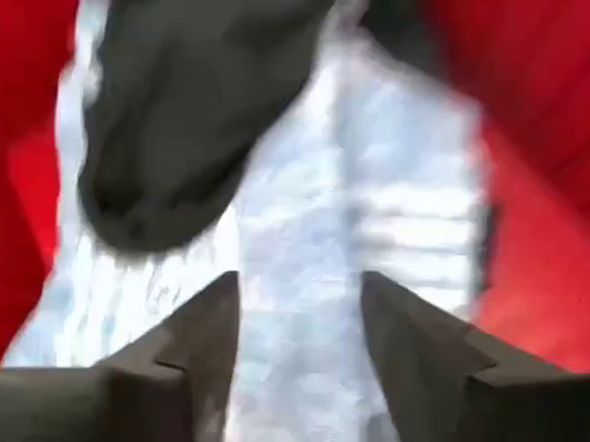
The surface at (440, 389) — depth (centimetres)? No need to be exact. About 7 centimetres from the camera.
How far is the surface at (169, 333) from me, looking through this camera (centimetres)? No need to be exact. I'd say 7 centimetres.
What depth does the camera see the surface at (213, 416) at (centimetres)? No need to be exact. Estimated at 7 centimetres.
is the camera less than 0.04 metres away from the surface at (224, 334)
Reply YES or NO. NO.
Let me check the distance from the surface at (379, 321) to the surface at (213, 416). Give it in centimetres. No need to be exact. Just about 4 centimetres.
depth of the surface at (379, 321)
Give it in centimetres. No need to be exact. 9 centimetres, roughly.
